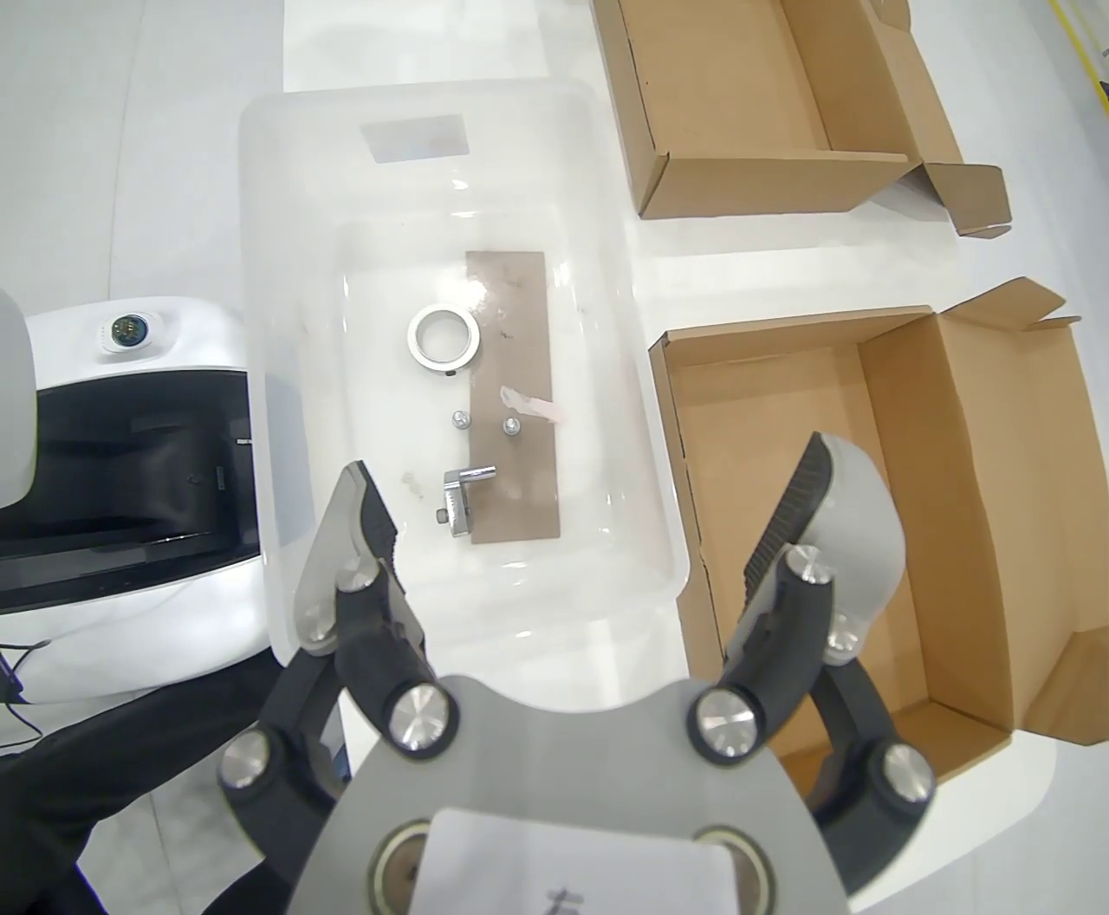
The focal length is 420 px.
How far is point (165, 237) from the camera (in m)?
0.886
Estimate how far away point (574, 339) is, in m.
0.318
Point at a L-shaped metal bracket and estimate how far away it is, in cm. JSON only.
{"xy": [456, 496], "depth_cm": 28.6}
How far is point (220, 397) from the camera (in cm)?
68.4
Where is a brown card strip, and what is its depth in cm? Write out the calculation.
Location: (510, 345)
Opposite edges: (498, 251), (515, 540)
Size in pixels = sqrt((515 - 498)**2 + (540 - 251)**2) = 289 px
True size ~ 21.7 cm
Distance = focal length * true size / size in pixels = 420 * 21.7 / 289 = 31.5 cm
